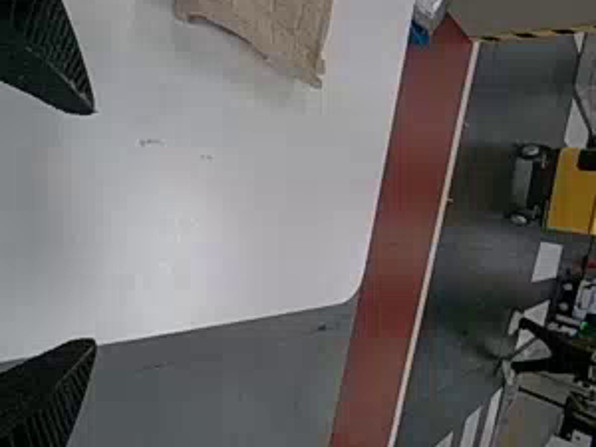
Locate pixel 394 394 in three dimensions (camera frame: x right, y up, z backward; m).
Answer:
(0.629, -1.126, -2.879)

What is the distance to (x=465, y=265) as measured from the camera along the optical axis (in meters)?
3.560

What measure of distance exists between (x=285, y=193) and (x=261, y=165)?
0.042 m

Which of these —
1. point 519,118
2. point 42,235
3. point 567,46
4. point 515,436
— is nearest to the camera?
point 42,235

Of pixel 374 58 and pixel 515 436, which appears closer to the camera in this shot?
pixel 374 58

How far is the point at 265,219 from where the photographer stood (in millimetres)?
383

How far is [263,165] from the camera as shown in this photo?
14.52 inches

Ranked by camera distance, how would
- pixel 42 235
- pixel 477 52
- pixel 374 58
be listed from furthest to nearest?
pixel 477 52 > pixel 374 58 > pixel 42 235

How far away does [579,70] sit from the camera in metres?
5.495

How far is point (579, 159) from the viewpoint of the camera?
3838mm

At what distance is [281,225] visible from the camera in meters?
0.402

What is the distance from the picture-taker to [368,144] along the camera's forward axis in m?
0.495

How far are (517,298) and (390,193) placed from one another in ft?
12.875

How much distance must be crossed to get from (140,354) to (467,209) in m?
2.758

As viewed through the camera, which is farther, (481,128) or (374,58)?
(481,128)

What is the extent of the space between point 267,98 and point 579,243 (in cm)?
956.1

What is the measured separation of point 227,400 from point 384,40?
4.782 feet

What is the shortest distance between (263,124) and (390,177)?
6.481 feet

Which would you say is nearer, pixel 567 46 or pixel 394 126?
pixel 394 126

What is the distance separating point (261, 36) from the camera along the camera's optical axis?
1.036 ft

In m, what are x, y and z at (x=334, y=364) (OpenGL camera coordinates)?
(0.181, -0.708, -2.177)

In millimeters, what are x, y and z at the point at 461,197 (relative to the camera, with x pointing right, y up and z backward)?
(1169, 185, -3177)

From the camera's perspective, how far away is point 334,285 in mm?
496
